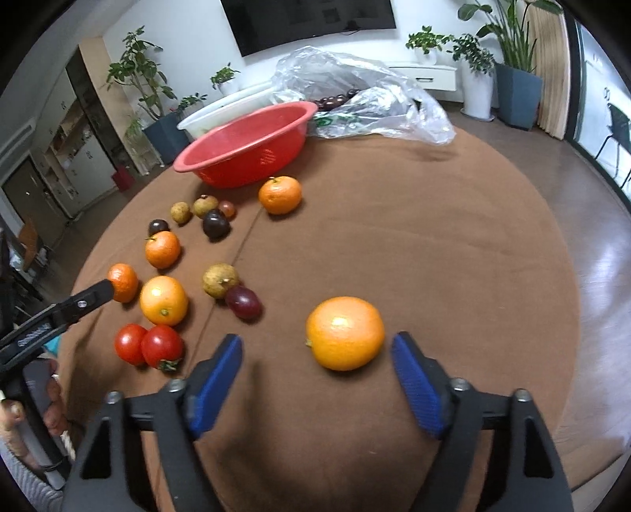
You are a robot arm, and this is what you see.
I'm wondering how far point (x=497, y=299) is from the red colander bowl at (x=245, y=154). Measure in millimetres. 241 mm
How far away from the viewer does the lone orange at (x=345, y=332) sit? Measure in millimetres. 102 mm
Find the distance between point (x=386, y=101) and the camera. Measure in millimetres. 259 mm
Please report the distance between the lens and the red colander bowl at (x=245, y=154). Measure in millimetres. 207 mm
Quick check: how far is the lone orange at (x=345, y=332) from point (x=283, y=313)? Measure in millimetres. 58 mm
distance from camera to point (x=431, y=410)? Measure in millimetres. 63 mm
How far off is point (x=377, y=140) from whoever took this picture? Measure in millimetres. 273 mm
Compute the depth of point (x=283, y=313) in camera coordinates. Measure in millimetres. 149 mm
